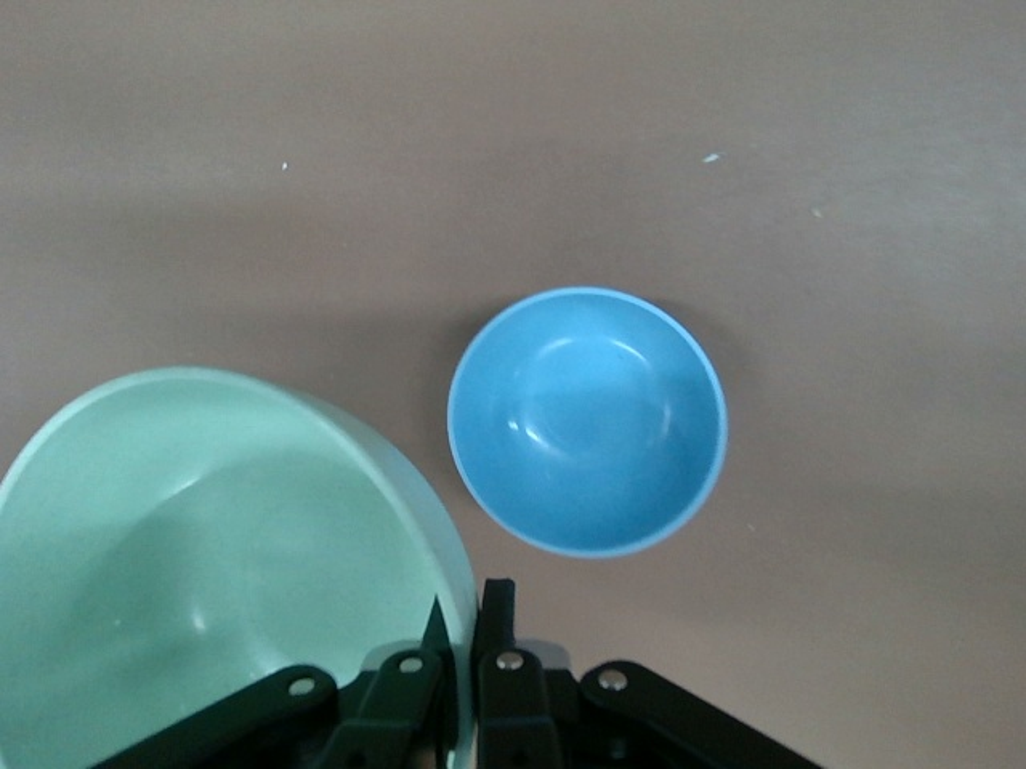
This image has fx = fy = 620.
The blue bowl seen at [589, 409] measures 130 mm across.
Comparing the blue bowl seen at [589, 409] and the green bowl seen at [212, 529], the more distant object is the blue bowl.
